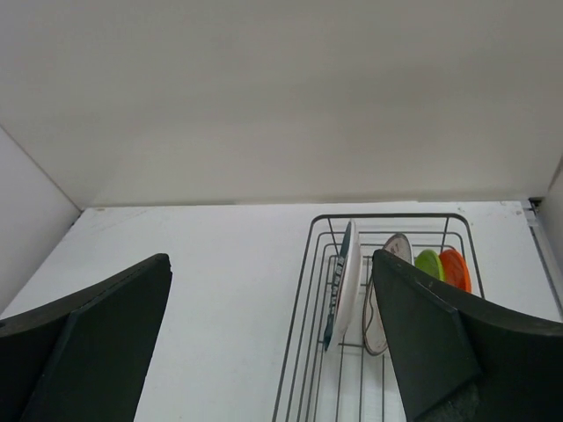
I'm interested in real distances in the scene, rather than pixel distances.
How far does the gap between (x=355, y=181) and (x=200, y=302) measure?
15.86 inches

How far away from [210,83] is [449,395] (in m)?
0.65

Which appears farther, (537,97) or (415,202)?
(415,202)

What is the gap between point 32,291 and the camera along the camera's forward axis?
80.8 cm

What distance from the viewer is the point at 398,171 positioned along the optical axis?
2.294 ft

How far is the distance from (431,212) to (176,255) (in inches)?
21.90

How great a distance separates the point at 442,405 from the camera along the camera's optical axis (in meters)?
0.09

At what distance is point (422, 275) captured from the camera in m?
0.11

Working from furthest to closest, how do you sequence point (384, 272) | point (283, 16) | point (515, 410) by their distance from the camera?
point (283, 16) > point (384, 272) > point (515, 410)

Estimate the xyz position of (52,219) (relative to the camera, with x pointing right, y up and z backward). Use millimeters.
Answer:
(-642, -16, -957)

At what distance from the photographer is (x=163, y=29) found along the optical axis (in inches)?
22.82

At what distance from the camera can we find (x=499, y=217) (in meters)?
0.66

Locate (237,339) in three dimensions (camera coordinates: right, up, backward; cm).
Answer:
(-8.0, -22.0, -60.4)

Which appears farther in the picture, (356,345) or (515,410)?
(356,345)

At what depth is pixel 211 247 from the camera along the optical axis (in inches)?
30.49

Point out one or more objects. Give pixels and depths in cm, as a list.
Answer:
- rack (303, 308): 61.8 cm

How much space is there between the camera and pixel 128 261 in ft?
2.63

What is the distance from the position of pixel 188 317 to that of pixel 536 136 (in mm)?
698
